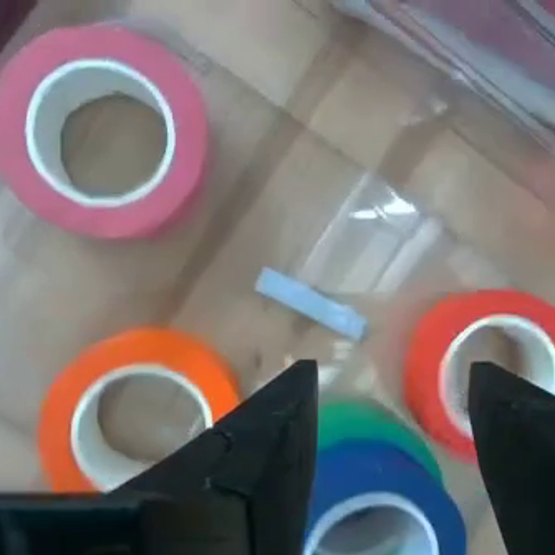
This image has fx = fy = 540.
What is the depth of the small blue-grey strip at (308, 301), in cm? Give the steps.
Real span ≈ 4.7 cm
Endpoints: (257, 276), (367, 331)
Span in the image = sqrt((367 - 257)^2 + (331 - 276)^2) = 123 px
Depth = focal length * real span / span in the image = 540 * 4.7 / 123 = 20.6 cm
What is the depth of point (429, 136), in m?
0.209
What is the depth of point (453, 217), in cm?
21.3
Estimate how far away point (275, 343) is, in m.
0.202
